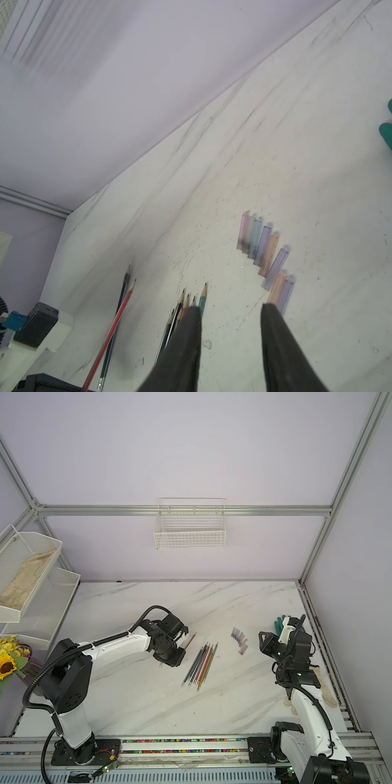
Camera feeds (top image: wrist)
- How far is the caps near (264,251) beyond where the jaws currently end, along the gripper axis in millimeters? Answer in JSON.
- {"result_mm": 146}
- Does the caps near (264,251) appear on the right-hand side relative to the gripper? Answer in JSON.
- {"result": true}
